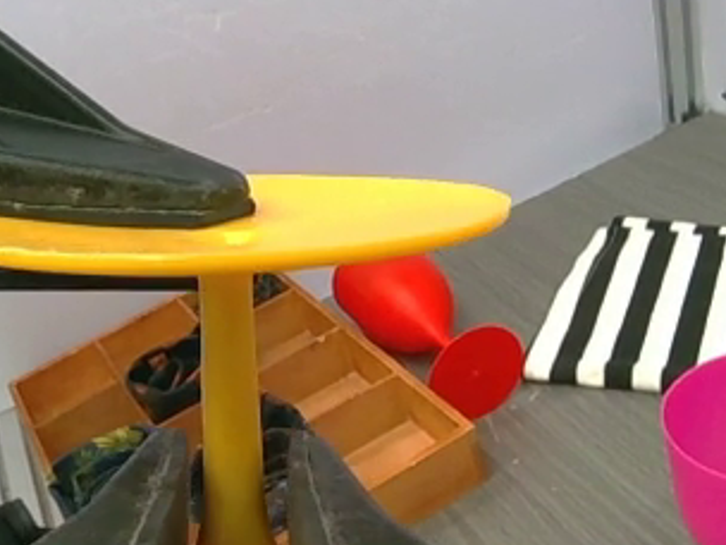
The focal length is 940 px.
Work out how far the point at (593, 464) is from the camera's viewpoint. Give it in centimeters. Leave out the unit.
62.0
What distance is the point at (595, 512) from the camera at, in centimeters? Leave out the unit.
58.6
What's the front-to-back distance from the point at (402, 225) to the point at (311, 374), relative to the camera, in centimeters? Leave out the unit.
61.2
